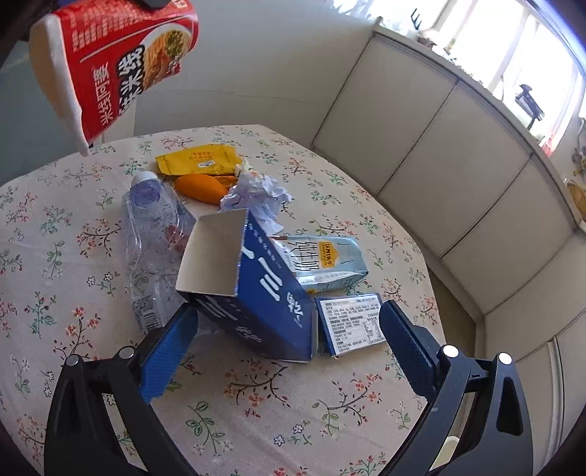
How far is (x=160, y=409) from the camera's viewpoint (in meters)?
0.104

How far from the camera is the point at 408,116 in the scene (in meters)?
0.680

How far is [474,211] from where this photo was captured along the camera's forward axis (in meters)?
0.647

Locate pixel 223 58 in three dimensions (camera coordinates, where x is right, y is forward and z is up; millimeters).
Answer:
(-155, 388, 439)

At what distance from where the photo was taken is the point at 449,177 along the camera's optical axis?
2.215ft

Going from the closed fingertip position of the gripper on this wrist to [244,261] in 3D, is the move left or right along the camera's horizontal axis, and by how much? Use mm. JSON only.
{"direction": "left", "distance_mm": 20}

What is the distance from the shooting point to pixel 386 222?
378 millimetres

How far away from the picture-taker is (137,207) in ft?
0.558

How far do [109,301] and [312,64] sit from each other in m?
0.815

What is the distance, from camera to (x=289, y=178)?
337mm

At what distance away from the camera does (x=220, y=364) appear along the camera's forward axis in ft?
0.481

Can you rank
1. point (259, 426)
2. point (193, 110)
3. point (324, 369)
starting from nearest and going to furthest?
point (259, 426) < point (324, 369) < point (193, 110)

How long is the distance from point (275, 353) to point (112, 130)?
392 millimetres

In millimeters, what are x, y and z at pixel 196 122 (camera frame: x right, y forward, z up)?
(-239, 493, 312)

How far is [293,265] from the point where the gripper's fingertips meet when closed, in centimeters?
8.0

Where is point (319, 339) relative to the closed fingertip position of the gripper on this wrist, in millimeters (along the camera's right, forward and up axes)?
(27, 60, -51)

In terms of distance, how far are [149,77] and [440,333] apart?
1.409 feet

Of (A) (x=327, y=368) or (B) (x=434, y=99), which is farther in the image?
(B) (x=434, y=99)

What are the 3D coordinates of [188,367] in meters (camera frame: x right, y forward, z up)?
(-0.073, 0.135, -0.092)

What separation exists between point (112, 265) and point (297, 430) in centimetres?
20.5

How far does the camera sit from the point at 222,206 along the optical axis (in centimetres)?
21.7

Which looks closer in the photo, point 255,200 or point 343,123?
point 255,200

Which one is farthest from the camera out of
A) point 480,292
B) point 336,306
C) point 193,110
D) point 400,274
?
point 480,292

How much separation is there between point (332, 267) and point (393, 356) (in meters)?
0.126

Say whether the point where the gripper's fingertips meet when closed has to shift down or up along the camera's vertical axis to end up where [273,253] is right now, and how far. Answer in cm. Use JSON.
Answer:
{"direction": "up", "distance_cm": 3.0}

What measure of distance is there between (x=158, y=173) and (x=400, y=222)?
91.1 cm
